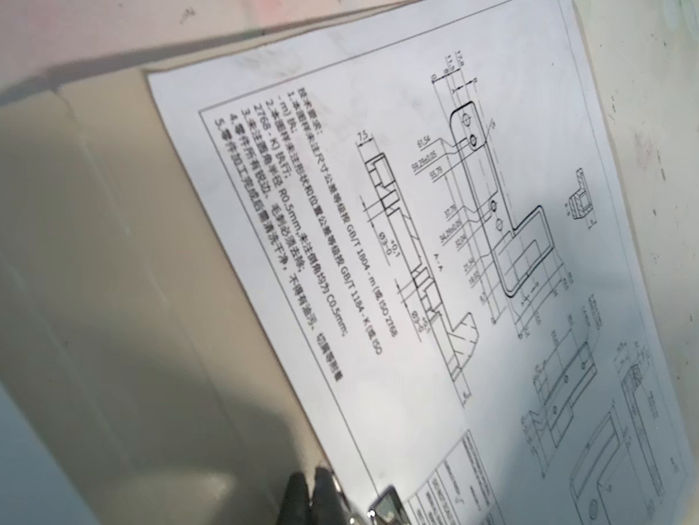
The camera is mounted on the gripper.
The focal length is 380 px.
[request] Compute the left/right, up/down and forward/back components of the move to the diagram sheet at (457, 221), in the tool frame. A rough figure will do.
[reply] It's 6 centimetres to the right, 4 centimetres up and 7 centimetres forward in the gripper's frame.
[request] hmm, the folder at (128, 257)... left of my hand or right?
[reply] Left.
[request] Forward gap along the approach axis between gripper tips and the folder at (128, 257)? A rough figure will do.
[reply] Approx. 1 centimetre.
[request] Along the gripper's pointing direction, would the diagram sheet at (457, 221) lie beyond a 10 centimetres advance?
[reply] No.
